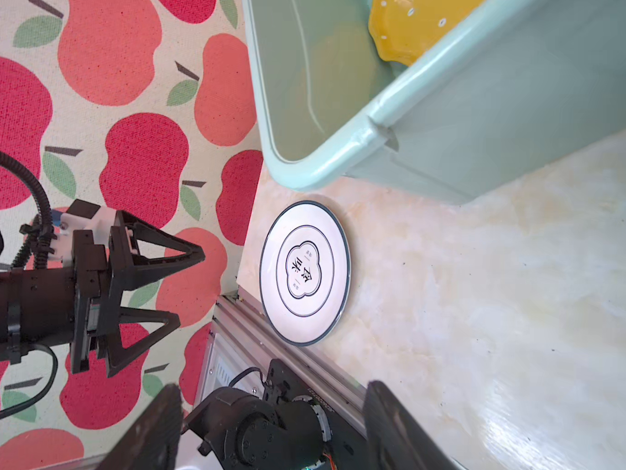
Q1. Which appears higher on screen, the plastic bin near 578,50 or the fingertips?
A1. the plastic bin near 578,50

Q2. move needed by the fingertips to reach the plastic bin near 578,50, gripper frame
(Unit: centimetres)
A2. 12.6 to the right / 9.1 up / 7.7 forward

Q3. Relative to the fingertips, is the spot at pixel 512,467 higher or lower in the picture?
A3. lower

